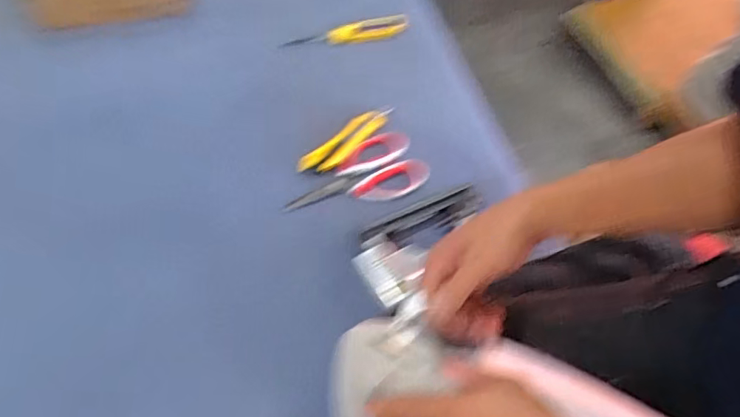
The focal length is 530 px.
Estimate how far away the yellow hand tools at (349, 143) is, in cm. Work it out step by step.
Edge pixels: (305, 171), (388, 109)
True size across the view ≈ 15.1 cm
Size in the image = √((388 − 305)² + (171 − 109)²) = 104 px
Distance from the camera = focal length × true size / size in the image = 530 × 15.1 / 104 = 77.0 cm
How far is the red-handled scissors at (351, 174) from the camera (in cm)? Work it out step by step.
Edge pixels: (288, 210), (399, 132)
True size across the view ≈ 18.9 cm
Size in the image = √((399 − 288)² + (210 − 132)²) = 136 px
Distance from the camera = focal length × true size / size in the image = 530 × 18.9 / 136 = 73.7 cm
